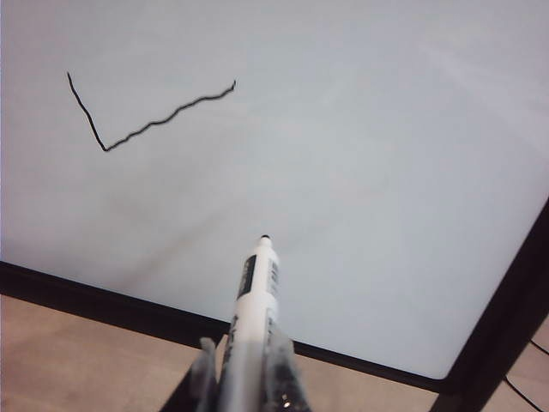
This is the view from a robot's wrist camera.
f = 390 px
Which is closest to the camera between point 508,85 and the pen seen at 256,291?
a) point 508,85 b) the pen seen at 256,291
-> b)
Is it point 372,70 or point 248,229 that's closer to the camera?
a) point 248,229 b) point 372,70
-> b)
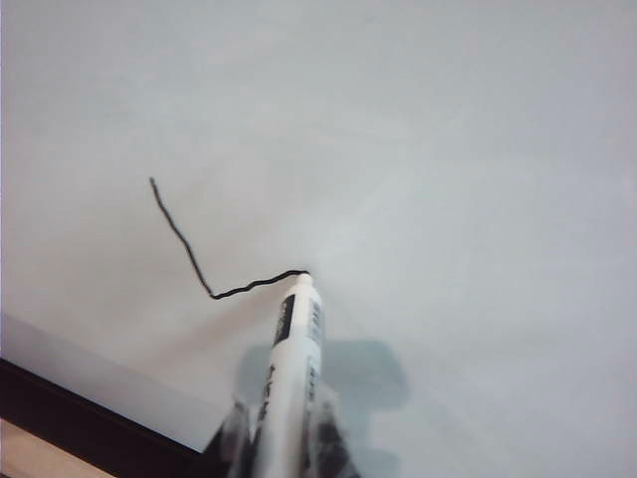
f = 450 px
Which is closest to the camera between point 513,328 and the pen seen at 293,372?
a) the pen seen at 293,372 b) point 513,328
-> a)
Is it point 163,381 or point 263,269 that's closer to the camera?
a) point 263,269 b) point 163,381
-> a)
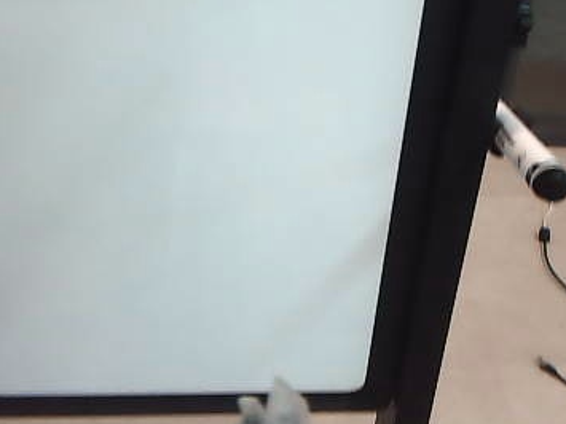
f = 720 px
Which is closest to the camera between point 503,375 and the whiteboard seen at 118,72?
a) point 503,375 b) the whiteboard seen at 118,72
-> b)
Is it point 383,353 or point 420,91 that's closer to the camera?
a) point 383,353 b) point 420,91
-> b)
